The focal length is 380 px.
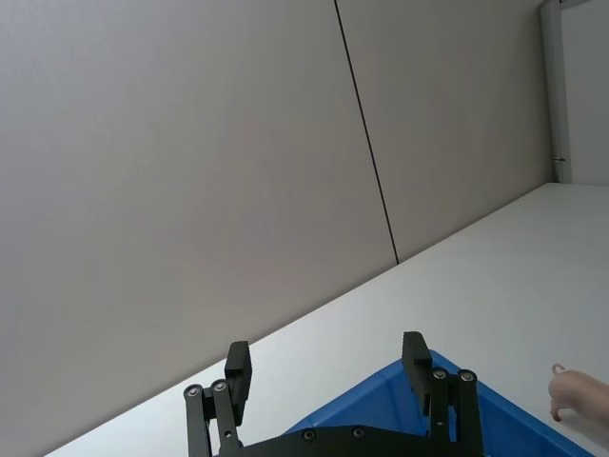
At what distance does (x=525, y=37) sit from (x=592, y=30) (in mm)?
102

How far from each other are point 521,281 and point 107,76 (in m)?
0.592

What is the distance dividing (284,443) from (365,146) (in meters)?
0.528

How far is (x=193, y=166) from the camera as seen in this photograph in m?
0.487

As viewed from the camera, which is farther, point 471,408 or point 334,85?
point 334,85

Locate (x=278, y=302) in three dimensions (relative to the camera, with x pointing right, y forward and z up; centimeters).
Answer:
(-4.3, 57.4, -12.1)

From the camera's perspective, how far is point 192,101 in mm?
475

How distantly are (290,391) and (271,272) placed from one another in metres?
0.176

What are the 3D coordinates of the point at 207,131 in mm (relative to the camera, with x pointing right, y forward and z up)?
(-128, 489, 119)

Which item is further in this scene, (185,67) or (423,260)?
(423,260)

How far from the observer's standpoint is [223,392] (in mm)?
148

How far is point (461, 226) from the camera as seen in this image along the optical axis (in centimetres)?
73.0

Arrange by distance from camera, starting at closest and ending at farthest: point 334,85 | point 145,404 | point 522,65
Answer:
point 145,404, point 334,85, point 522,65

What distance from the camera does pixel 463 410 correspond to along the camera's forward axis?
5.51 inches

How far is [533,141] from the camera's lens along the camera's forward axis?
76.8 cm

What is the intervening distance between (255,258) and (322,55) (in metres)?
0.311

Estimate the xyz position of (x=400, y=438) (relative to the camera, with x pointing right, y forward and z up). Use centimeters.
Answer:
(3.1, 12.2, -7.1)

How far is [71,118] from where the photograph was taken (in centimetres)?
42.0

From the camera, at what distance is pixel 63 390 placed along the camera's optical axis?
1.491ft

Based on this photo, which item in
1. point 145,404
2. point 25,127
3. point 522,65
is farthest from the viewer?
point 522,65

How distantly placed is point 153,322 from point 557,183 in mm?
835

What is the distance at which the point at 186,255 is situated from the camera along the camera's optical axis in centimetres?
50.0

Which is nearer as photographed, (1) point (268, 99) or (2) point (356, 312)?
(1) point (268, 99)
